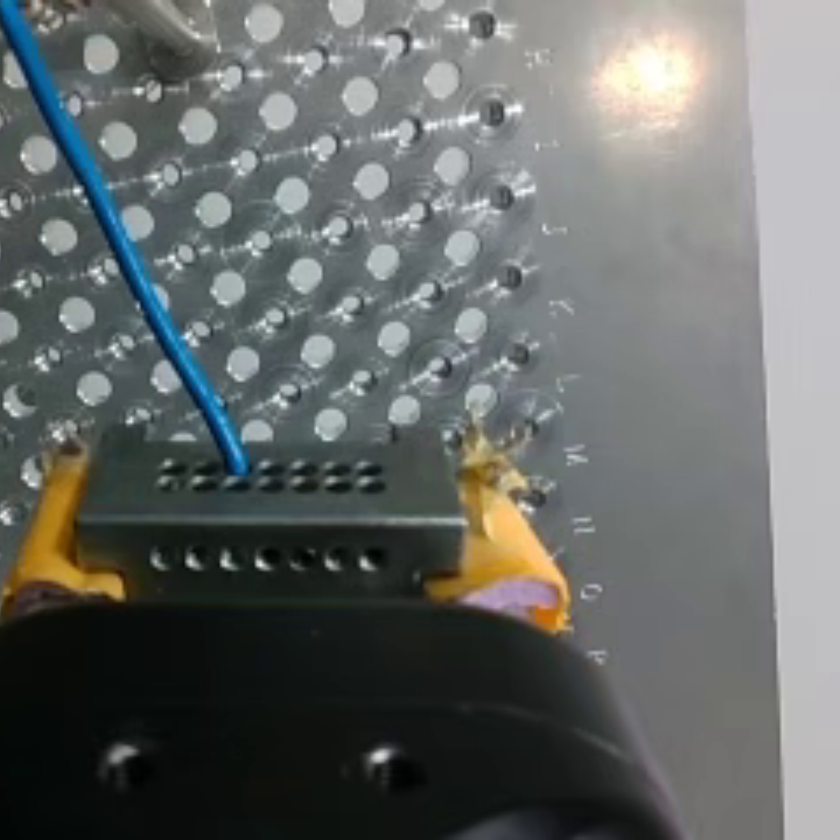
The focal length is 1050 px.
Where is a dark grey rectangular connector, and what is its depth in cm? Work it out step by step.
Location: (337, 523)
Edge pixels: (82, 514), (460, 514)
Span in pixels = 460 - 82 = 378 px
Real span ~ 4.5 cm
Depth = focal length * real span / span in pixels = 1050 * 4.5 / 378 = 12.5 cm
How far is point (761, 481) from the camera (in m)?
0.29
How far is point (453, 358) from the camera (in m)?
0.28
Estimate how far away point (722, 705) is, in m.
0.31
